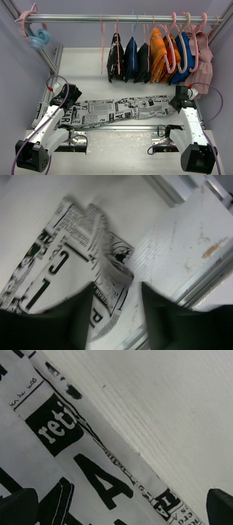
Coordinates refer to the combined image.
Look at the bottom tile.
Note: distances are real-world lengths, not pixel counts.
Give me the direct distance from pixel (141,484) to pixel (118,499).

I get 30mm.

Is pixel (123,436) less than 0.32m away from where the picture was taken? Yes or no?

Yes.

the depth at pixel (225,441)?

The depth is 252mm.

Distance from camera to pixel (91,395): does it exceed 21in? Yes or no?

No.

